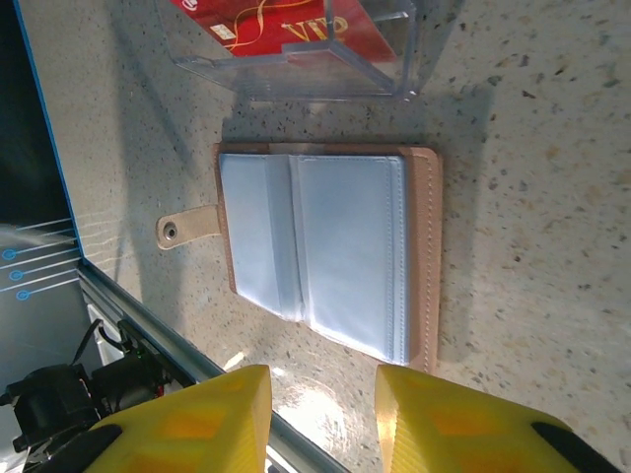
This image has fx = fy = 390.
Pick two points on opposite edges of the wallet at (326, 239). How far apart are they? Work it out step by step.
Actual size ≈ 9.9 cm
Opposite edges: (325, 336), (328, 145)
Size in the image = √((328 - 325)² + (336 - 145)²) = 191 px
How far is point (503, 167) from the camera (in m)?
0.131
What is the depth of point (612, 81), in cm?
10.4
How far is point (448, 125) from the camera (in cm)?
14.0
